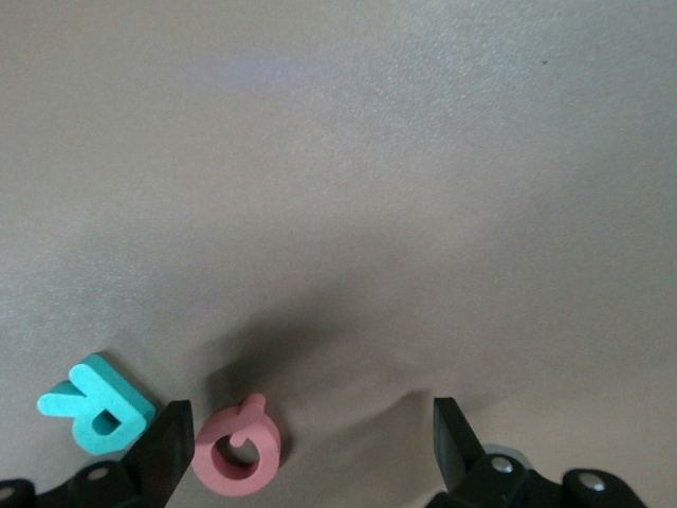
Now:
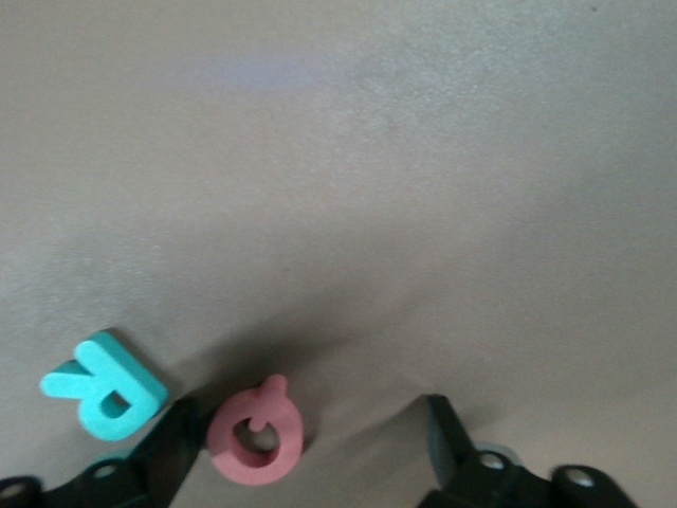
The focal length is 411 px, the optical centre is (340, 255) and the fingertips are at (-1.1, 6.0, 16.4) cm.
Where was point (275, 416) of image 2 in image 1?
[254, 433]
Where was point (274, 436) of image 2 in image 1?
[254, 450]
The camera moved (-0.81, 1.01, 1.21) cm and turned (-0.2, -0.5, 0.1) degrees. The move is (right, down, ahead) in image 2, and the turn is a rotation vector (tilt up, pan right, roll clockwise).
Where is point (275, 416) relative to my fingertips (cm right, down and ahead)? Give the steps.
Match in image 1: (254, 433)
Lens distortion: small
With the camera's turn undone = (254, 433) rotated by (0.2, 0.5, -0.1) degrees = (258, 431)
Shift in x = 258 − 275 = -17 px
Pixels from centre = 258 − 340 = -82 px
Depth = (focal length × move right − pixels from centre × move ahead) ÷ shift = (411 × (-0.81) − (-82) × 1.21) ÷ (-17) = (-332.91 − (-99.22)) ÷ (-17) = -233.69 ÷ (-17) = 13.7 cm
Right of the camera = (x − centre x) × depth ÷ focal length = (275 − 340) × 13.7 ÷ 411 = -2.2 cm
Down from the camera = (y − centre y) × depth ÷ focal length = (416 − 255) × 13.7 ÷ 411 = 5.4 cm
Offset = (right, down, depth) − fingertips = (-2.2, 5.4, 13.7) − (-1.1, 6.0, 16.4) = (-1.1, -0.6, -2.7) cm
Between the fingers? yes
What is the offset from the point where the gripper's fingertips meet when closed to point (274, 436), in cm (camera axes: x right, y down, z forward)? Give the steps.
Match in image 1: (254, 450)
Lens distortion: small
With the camera's turn undone = (254, 450) rotated by (0.2, 0.5, -0.1) degrees = (258, 448)
Shift in x = 258 − 274 = -16 px
Pixels from centre = 258 − 340 = -82 px
Depth = (focal length × move right − pixels from centre × move ahead) ÷ shift = (411 × (-0.81) − (-82) × 1.21) ÷ (-16) = (-332.91 − (-99.22)) ÷ (-16) = -233.69 ÷ (-16) = 14.6 cm
Right of the camera = (x − centre x) × depth ÷ focal length = (274 − 340) × 14.6 ÷ 411 = -2.3 cm
Down from the camera = (y − centre y) × depth ÷ focal length = (436 − 255) × 14.6 ÷ 411 = 6.4 cm
Offset = (right, down, depth) − fingertips = (-2.3, 6.4, 14.6) − (-1.1, 6.0, 16.4) = (-1.2, 0.4, -1.8) cm
Between the fingers? yes
